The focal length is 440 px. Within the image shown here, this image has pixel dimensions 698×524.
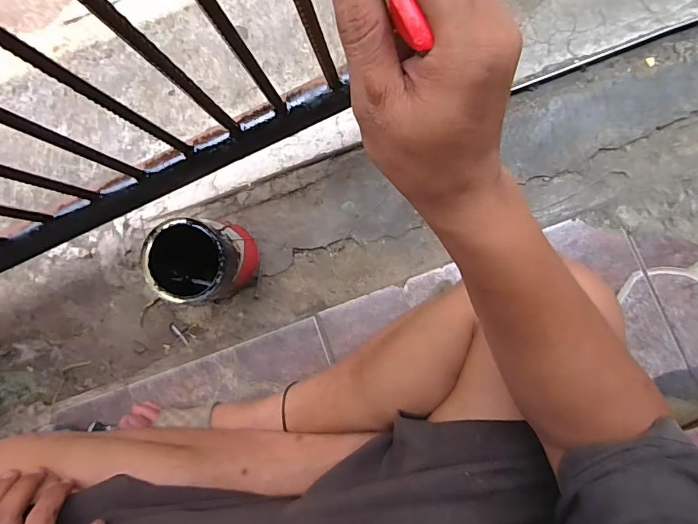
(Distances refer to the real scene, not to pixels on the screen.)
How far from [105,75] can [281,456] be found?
731 mm

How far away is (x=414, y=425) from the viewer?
384 millimetres

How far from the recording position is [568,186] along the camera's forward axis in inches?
22.90

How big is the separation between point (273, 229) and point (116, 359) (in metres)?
0.318

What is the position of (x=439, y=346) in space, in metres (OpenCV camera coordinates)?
(0.078, 0.073, 0.380)

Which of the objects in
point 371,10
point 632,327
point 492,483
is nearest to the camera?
point 371,10

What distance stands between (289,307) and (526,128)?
408mm

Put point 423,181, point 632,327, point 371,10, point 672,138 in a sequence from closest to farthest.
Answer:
point 371,10
point 423,181
point 632,327
point 672,138

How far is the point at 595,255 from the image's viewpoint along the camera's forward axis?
1.747 feet

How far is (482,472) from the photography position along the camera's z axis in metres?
0.351

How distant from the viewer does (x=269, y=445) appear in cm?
48.2

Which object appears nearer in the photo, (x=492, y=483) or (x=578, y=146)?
(x=492, y=483)

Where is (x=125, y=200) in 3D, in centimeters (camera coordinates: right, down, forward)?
(-26.4, -7.2, 53.2)

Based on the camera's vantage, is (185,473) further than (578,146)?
No

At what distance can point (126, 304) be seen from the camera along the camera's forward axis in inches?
26.50

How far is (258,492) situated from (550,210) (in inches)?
19.11

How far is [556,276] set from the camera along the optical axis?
23.7cm

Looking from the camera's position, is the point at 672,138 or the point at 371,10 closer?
the point at 371,10

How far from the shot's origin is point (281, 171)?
2.050ft

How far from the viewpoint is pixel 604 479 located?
251mm

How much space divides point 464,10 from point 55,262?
74.2 centimetres

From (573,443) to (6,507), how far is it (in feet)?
1.378

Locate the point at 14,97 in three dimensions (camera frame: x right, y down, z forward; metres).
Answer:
(-0.628, -0.310, 0.849)
